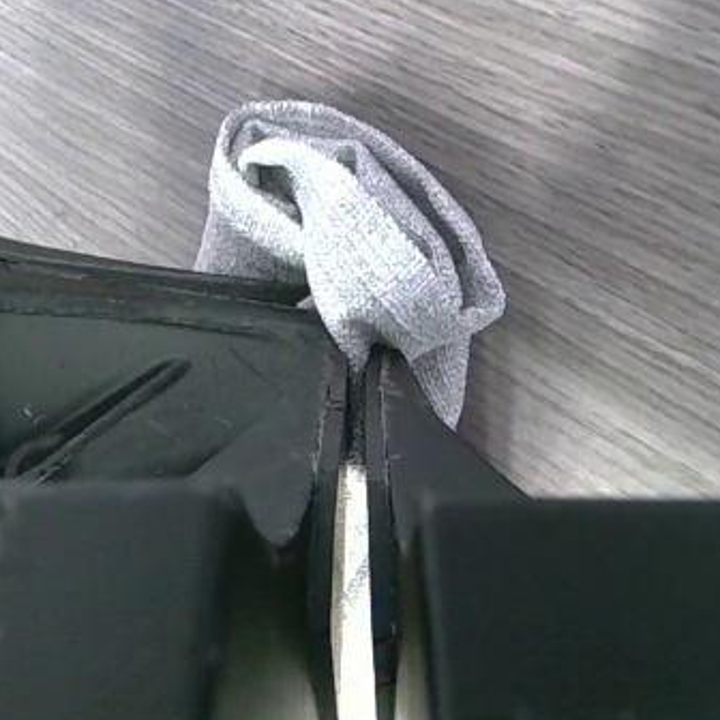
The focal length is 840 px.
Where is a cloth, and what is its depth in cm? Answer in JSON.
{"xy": [322, 202], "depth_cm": 14.6}
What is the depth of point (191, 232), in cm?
20.6
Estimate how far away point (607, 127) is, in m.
0.136
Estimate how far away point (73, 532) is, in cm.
3.4
